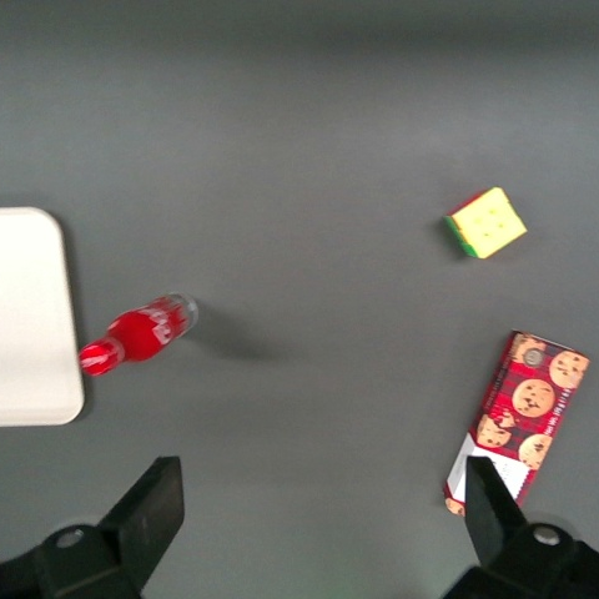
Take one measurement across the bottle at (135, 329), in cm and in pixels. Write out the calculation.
Real size ≈ 5.0 cm
Edge pixels: (128, 312), (149, 359)
Size in pixels = √((149 − 128)² + (359 − 312)²) = 51 px
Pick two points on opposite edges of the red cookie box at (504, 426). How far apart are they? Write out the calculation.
Real size ≈ 9.0 cm
Edge pixels: (477, 415), (548, 446)
Size in pixels = √((548 − 477)² + (446 − 415)²) = 77 px
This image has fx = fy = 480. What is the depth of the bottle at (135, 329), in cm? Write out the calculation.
Distance from the camera = focal length × real size ÷ size in pixels = 480 × 5.0 ÷ 51 = 47.1 cm
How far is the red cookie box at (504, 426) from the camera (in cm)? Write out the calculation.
Distance from the camera = focal length × real size ÷ size in pixels = 480 × 9.0 ÷ 77 = 56.1 cm
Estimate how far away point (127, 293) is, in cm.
58.1
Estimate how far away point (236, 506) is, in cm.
63.5
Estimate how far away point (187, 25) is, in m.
0.525
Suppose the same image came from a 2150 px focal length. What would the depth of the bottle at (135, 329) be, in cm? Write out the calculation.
Distance from the camera = focal length × real size ÷ size in pixels = 2150 × 5.0 ÷ 51 = 210.8 cm
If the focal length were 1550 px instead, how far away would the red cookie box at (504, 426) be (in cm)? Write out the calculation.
Distance from the camera = focal length × real size ÷ size in pixels = 1550 × 9.0 ÷ 77 = 181.2 cm
